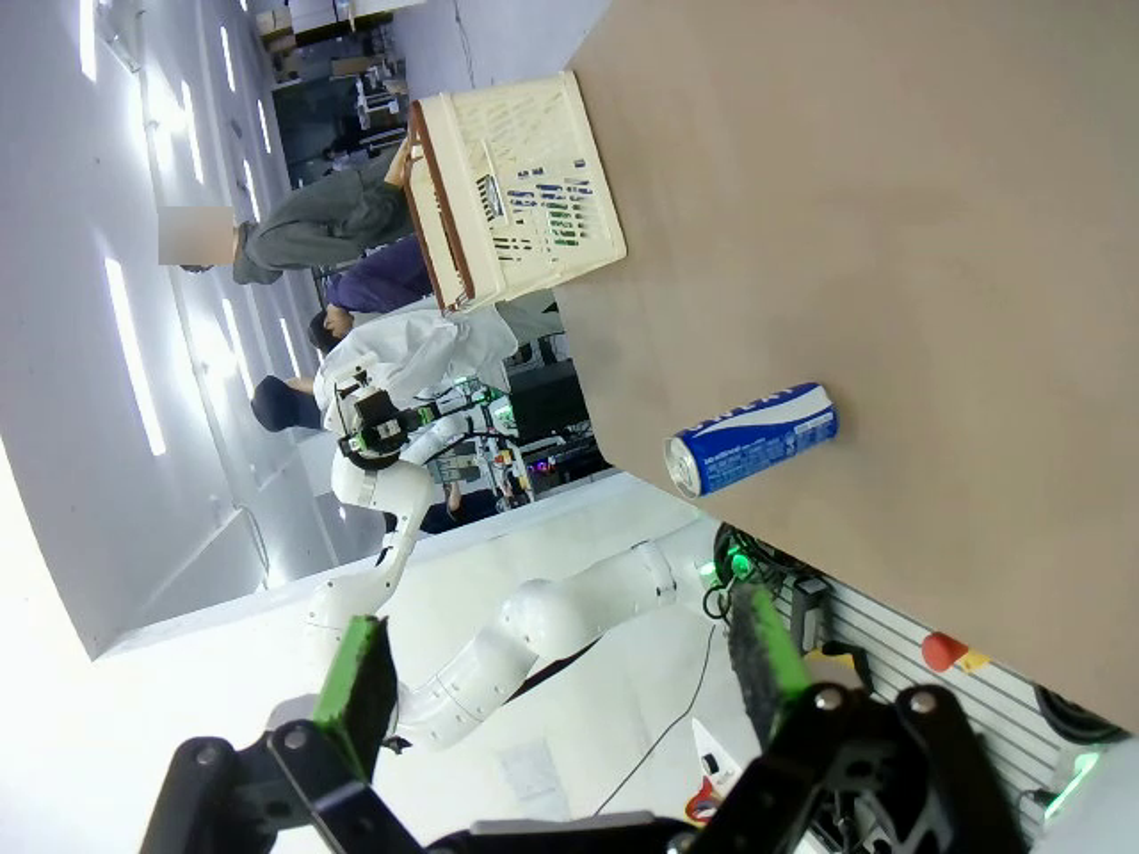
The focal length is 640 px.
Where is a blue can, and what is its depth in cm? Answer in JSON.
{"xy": [760, 435], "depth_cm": 46.2}
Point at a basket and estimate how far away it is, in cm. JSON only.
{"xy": [508, 191], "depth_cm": 71.0}
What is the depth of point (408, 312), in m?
2.003
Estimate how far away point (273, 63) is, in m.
5.757
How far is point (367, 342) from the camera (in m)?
1.934
